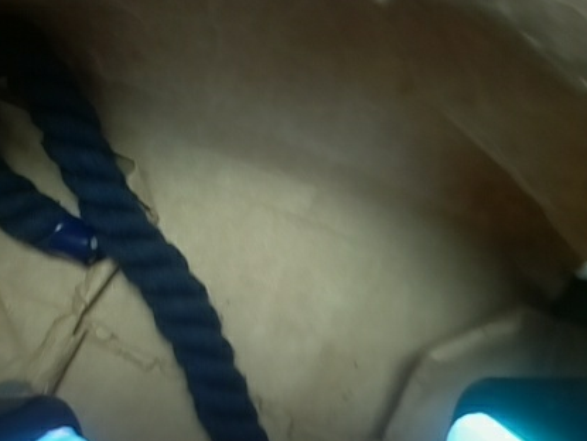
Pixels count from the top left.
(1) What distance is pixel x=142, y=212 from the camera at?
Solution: 13.5 cm
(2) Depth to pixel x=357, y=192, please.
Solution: 16.0 cm
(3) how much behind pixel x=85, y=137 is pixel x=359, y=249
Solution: 3.0 cm
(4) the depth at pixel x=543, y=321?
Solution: 15.8 cm
